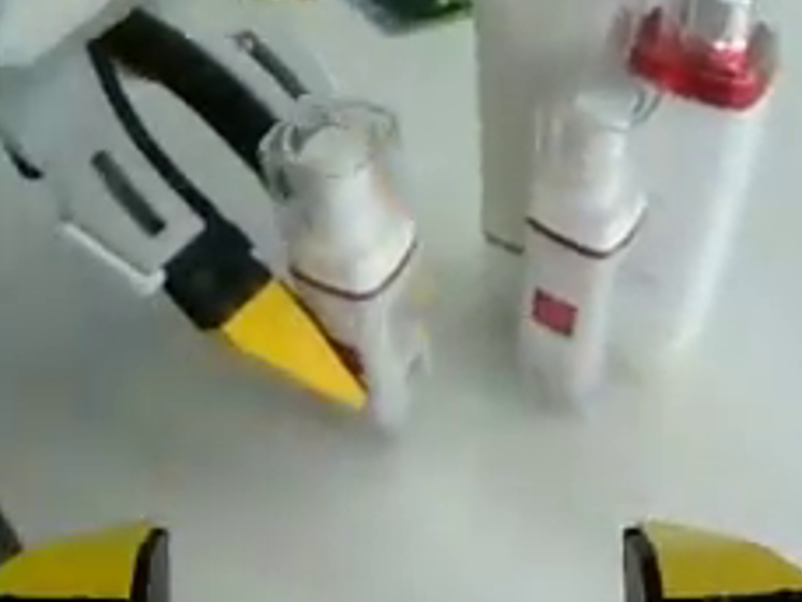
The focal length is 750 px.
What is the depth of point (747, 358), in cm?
25.7
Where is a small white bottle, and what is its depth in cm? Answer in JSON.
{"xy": [586, 204], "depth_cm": 18.8}
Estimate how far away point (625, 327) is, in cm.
23.8
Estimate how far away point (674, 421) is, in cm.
24.1
